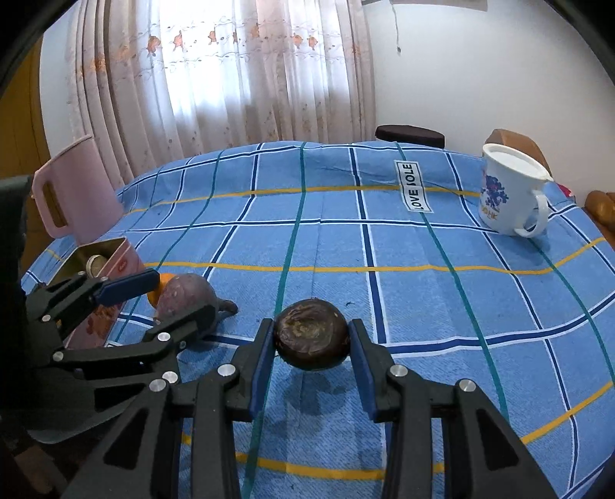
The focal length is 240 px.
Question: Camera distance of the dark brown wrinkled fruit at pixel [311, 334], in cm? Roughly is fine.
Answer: 11 centimetres

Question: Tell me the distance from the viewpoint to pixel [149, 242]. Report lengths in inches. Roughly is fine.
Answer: 11 inches

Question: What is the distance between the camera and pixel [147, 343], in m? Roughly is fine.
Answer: 0.09 metres

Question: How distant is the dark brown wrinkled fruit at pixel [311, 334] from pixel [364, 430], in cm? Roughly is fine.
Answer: 7 centimetres

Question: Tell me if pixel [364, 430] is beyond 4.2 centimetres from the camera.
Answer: yep

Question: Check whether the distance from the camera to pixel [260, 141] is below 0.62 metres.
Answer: nope

